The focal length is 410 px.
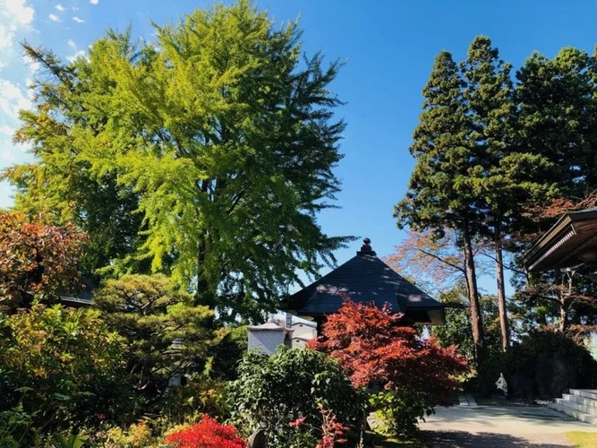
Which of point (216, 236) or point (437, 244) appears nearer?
point (216, 236)

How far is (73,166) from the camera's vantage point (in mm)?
11992

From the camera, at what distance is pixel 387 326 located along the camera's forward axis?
6.63m

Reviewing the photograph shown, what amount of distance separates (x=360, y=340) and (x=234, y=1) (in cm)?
1219

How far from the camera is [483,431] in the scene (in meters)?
7.75

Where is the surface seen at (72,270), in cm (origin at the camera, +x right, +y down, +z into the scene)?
(-332, 68, 600)

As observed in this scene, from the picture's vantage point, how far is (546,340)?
48.4ft

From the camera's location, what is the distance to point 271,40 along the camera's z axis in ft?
44.9

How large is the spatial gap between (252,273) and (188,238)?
8.05 feet

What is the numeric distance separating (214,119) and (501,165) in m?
13.9

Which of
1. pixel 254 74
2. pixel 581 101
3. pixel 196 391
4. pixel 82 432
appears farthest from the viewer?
pixel 581 101

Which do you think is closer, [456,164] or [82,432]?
[82,432]

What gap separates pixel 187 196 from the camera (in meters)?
9.88

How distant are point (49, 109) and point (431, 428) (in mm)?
16185

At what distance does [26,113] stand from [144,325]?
10.8 metres

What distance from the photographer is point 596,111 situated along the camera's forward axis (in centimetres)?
1861

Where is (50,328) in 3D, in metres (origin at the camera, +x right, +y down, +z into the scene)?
(-2.54, 1.07, 4.18)

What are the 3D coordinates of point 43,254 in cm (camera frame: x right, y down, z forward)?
(-357, 42, 570)

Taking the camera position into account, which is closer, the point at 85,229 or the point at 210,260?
the point at 210,260

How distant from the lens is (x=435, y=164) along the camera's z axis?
2036 centimetres

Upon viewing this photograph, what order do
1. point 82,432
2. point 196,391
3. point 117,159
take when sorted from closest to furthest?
point 82,432 < point 196,391 < point 117,159

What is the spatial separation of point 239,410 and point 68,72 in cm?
1478

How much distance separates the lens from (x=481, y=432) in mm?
7641
